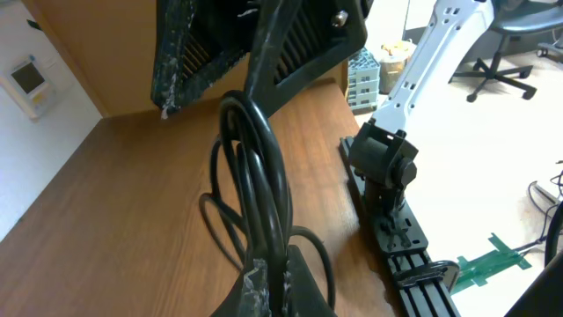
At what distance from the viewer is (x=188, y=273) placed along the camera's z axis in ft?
1.542

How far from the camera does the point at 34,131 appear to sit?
2.342ft

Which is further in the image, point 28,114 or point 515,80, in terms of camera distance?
point 515,80

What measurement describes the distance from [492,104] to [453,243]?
4.445 feet

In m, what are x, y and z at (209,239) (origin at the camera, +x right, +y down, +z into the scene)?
(-0.131, 0.145, 0.517)

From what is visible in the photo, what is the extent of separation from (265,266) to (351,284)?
0.388 meters

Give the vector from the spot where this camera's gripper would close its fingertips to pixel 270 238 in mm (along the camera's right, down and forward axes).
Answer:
(-3, -7, 1)

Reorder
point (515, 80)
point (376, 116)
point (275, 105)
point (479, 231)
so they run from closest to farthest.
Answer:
point (275, 105), point (376, 116), point (479, 231), point (515, 80)

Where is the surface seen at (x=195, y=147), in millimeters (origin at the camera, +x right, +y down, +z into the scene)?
(-227, -30, 752)

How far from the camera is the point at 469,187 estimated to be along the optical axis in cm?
157.7

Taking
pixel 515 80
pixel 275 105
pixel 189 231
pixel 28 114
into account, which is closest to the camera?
pixel 275 105

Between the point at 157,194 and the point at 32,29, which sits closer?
the point at 157,194

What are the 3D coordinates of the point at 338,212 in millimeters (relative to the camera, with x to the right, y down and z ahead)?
(102, 97, 520)

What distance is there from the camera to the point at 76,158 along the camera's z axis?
2.639 ft

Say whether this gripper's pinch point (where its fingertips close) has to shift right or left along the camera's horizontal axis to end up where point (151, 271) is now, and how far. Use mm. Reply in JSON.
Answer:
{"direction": "left", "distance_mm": 221}

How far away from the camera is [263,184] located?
0.102 m

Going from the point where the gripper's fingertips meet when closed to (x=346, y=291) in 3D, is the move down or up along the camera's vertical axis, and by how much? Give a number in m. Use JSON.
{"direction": "down", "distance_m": 0.157}

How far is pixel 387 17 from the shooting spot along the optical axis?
2309 millimetres

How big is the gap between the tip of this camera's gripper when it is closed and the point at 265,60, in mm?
74

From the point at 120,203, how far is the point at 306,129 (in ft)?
1.542

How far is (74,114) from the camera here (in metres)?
0.858

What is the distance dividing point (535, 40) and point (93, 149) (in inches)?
133.20

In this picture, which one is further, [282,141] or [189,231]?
[282,141]

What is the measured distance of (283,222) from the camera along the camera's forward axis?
0.102m

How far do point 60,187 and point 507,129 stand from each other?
2.379m

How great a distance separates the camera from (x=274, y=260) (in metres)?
0.085

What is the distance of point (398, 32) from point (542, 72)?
1218 millimetres
